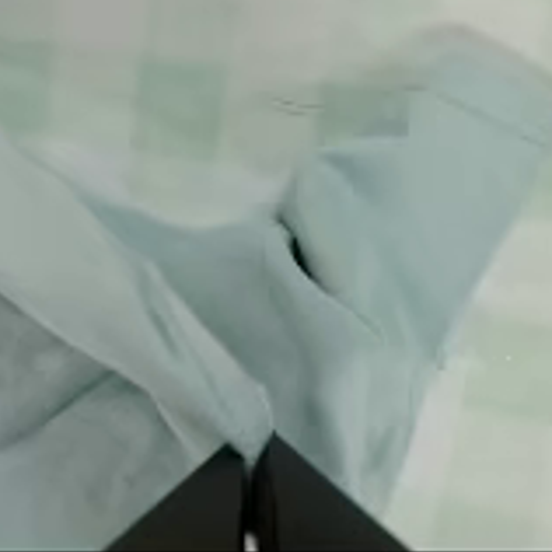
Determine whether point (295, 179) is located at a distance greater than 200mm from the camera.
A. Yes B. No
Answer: A. Yes
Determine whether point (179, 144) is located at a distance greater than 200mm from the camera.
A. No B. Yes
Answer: B. Yes
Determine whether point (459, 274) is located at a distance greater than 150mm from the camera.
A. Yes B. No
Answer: A. Yes
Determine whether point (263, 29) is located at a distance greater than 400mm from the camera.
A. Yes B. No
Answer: B. No
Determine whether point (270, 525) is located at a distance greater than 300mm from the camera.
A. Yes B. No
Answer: B. No
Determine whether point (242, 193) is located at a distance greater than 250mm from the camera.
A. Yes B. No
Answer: A. Yes
